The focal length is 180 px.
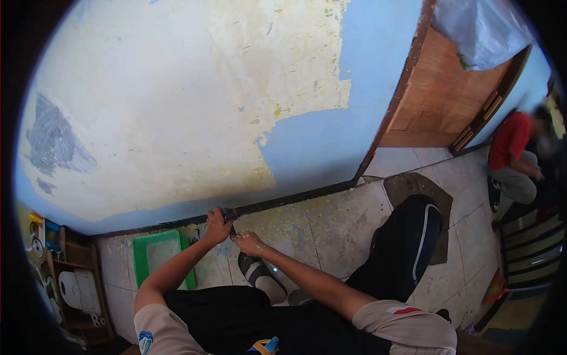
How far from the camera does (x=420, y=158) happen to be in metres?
0.90

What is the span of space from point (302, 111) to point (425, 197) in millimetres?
328

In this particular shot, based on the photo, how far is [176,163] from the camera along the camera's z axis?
367 millimetres

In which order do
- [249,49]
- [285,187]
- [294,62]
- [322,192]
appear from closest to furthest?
1. [249,49]
2. [294,62]
3. [285,187]
4. [322,192]

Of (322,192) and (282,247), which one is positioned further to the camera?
(322,192)

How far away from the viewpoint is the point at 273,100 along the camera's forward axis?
0.962 ft

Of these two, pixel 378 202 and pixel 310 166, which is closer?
pixel 310 166

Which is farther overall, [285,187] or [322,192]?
[322,192]

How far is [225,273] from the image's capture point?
0.71 m

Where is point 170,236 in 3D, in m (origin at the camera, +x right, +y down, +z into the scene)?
(-0.590, 0.278, 0.692)

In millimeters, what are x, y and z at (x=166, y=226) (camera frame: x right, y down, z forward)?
(-670, 252, 763)

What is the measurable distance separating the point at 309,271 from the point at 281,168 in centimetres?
29.6

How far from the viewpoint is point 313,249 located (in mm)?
749

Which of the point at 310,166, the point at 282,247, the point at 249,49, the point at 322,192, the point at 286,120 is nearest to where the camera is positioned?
the point at 249,49

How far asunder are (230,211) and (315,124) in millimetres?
400

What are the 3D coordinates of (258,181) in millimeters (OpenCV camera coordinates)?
(-108, 7, 554)

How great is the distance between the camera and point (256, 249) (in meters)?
0.50

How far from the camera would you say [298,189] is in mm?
699

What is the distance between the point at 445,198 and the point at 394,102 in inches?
33.53

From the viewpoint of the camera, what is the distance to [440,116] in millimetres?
643

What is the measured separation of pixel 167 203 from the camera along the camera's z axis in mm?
538

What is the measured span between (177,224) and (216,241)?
50.4 cm

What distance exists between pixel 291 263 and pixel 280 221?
1.139 feet
